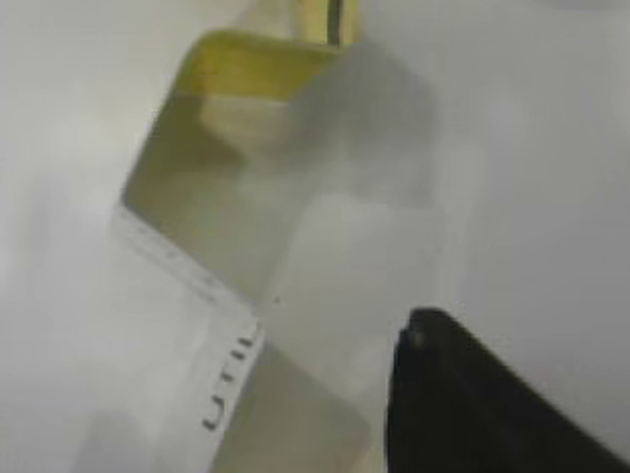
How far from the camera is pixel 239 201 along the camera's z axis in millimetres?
159

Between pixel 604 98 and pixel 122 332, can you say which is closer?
pixel 122 332

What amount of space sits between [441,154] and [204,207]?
0.134 ft

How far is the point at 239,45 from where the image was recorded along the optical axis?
135 mm

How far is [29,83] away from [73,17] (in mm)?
13

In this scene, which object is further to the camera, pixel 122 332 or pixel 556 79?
pixel 556 79

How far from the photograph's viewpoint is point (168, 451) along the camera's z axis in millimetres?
154

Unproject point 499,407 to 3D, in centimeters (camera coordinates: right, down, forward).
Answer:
(1.7, 1.6, 9.7)

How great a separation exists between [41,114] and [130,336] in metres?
0.04

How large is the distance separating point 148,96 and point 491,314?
0.217ft

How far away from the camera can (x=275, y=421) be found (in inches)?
6.24

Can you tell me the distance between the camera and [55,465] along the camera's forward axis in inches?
5.87

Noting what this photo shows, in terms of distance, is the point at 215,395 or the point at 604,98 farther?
the point at 604,98

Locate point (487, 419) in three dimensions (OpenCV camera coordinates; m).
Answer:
(0.015, 0.016, 0.095)

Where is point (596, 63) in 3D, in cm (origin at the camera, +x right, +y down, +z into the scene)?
(4.8, -3.0, 17.7)

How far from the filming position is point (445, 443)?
0.10 m

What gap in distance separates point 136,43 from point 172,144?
0.058 feet

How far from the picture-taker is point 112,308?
0.15 metres

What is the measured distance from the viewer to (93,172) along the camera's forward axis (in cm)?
15.3

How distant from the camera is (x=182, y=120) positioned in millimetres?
157

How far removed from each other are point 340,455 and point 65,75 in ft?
0.24
